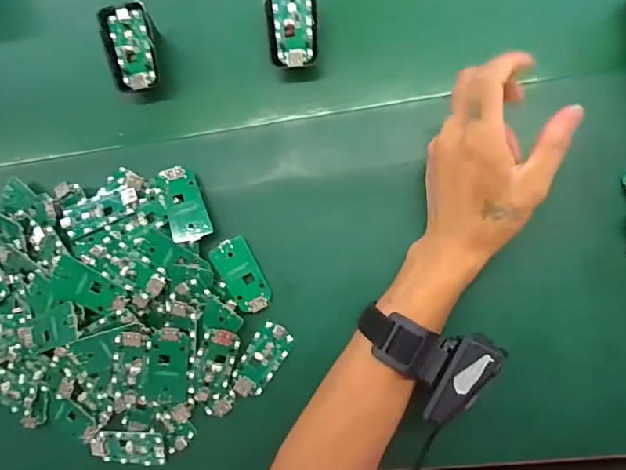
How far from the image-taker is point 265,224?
381 mm

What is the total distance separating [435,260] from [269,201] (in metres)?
0.148

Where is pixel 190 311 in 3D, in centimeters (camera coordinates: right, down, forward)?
(-9.8, 6.2, 36.1)

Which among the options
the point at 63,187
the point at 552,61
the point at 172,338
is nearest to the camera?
the point at 172,338

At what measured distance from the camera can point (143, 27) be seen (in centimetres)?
39.6

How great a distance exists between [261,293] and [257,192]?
3.37 inches

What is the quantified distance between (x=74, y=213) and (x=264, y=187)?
160 mm

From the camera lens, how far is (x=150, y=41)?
399 mm

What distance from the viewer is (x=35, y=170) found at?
1.408ft

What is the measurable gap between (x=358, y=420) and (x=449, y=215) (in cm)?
15.3

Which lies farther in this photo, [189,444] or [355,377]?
[189,444]

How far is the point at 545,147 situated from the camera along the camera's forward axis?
0.938 feet

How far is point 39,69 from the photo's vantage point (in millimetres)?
588

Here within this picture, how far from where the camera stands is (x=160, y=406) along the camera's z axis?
374 millimetres

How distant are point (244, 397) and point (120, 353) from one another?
0.347 ft

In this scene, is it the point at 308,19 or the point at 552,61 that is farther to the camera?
the point at 552,61

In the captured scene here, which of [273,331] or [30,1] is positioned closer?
[273,331]

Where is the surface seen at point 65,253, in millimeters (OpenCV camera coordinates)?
(-201, 16, 370)

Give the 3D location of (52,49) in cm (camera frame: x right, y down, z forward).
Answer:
(-34.4, -24.5, 61.3)

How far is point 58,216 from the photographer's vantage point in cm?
37.9

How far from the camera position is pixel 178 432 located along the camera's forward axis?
0.378 metres

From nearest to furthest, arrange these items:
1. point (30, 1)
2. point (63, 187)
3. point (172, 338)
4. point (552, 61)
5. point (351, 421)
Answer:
point (351, 421)
point (172, 338)
point (63, 187)
point (30, 1)
point (552, 61)

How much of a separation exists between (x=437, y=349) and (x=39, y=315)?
327 millimetres
